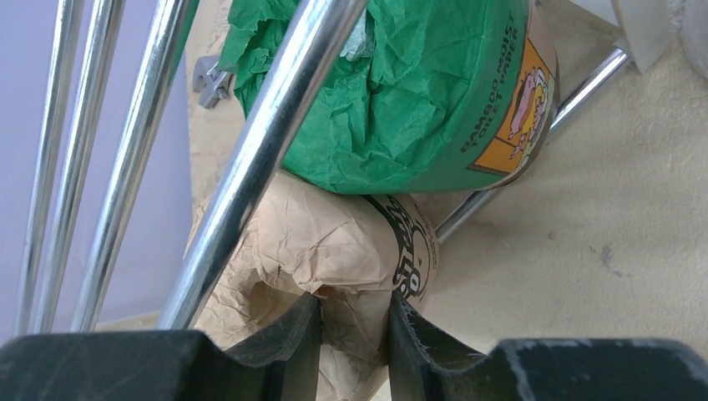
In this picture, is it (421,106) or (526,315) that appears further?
(526,315)

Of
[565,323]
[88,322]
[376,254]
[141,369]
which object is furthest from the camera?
[565,323]

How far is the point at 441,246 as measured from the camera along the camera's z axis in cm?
25.5

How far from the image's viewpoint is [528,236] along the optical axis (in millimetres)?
217

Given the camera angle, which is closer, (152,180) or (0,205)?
(0,205)

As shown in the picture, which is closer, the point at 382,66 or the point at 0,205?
the point at 382,66

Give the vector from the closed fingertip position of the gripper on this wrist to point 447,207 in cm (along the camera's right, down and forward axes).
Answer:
(6.1, -3.4, 10.0)

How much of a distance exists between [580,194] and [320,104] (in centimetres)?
15.9

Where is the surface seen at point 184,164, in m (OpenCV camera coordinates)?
(-0.252, -0.057, 0.516)

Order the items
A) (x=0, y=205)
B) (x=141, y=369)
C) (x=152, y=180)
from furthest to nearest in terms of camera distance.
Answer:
1. (x=152, y=180)
2. (x=0, y=205)
3. (x=141, y=369)

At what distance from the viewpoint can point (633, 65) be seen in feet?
0.60

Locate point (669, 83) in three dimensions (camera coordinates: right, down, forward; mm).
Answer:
(150, -59, 174)

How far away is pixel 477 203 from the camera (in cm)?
23.2

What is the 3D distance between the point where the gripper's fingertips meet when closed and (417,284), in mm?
27

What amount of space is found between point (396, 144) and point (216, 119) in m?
0.41

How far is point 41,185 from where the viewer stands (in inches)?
8.77

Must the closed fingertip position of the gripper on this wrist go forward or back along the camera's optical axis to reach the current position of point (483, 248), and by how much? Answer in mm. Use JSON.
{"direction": "forward", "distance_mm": 89}

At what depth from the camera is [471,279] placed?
0.790 ft

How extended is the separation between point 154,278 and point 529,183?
1.552ft

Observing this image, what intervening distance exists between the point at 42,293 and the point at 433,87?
0.840 ft

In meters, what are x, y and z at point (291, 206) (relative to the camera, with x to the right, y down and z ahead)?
(-0.025, 0.001, 0.135)

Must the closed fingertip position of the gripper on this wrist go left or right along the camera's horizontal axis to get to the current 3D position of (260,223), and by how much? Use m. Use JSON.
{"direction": "left", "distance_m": 0.036}

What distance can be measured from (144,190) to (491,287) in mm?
452

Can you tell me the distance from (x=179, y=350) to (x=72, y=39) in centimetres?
21.4

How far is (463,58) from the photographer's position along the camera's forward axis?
9.4 centimetres

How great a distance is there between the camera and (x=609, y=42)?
0.19m

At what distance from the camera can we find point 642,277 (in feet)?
0.60
